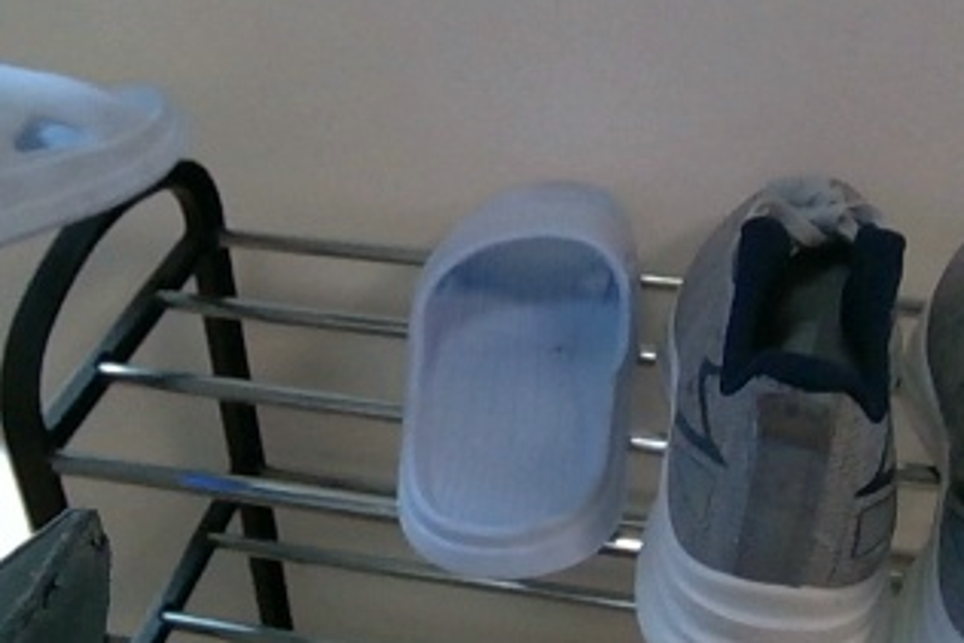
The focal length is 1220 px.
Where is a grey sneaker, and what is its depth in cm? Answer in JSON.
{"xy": [761, 577], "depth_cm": 36.1}
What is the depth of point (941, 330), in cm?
48.6
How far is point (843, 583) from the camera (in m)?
0.362
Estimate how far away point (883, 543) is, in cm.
36.8
